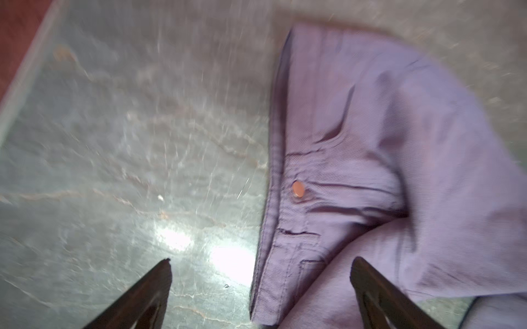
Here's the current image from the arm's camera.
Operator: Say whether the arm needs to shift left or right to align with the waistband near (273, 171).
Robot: Right
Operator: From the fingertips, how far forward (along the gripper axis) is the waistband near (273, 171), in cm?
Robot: ~13.2 cm
